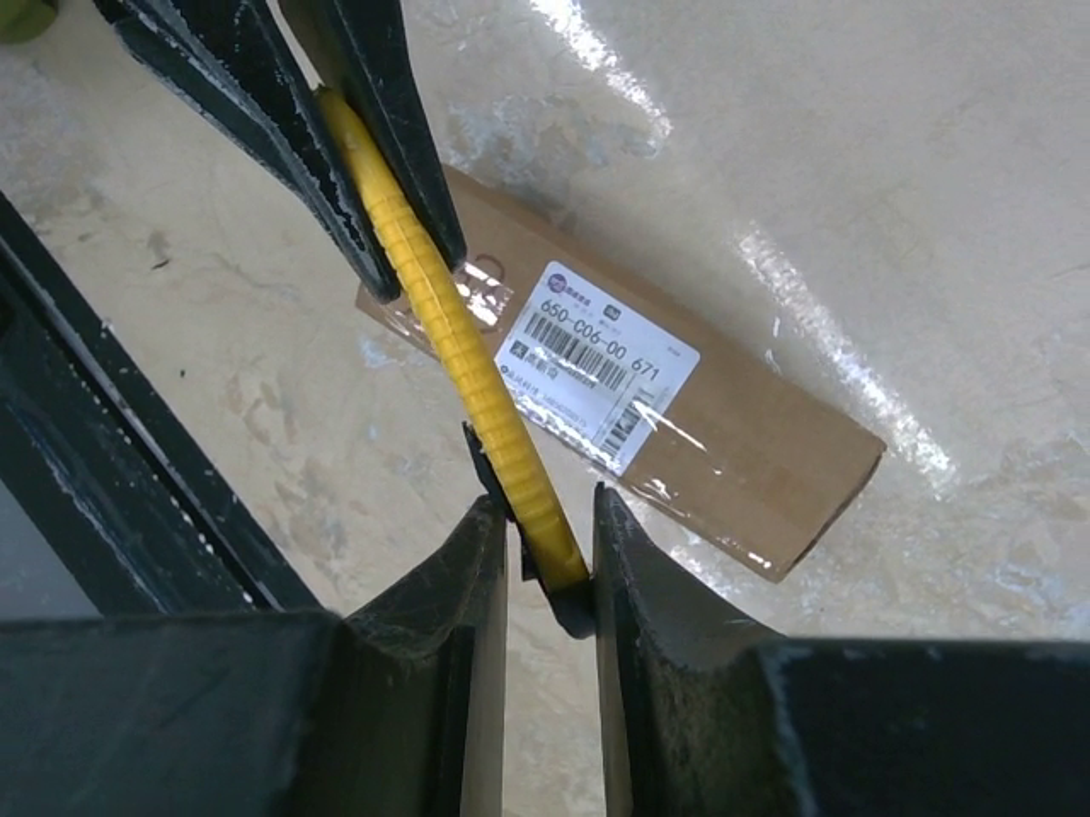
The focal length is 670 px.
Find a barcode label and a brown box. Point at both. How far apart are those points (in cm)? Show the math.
Barcode label: at (588, 365), depth: about 28.8 cm
Brown box: at (746, 458), depth: about 27.7 cm
Difference in the image plane: about 7.6 cm
Depth difference = 28.8 - 27.7 = 1.1 cm
Total distance = sqrt(difference in the image plane^2 + depth difference^2) = sqrt(7.6^2 + 1.1^2) = 7.7 cm
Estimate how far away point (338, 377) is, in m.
0.401
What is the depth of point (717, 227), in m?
0.332
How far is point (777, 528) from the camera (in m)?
0.278
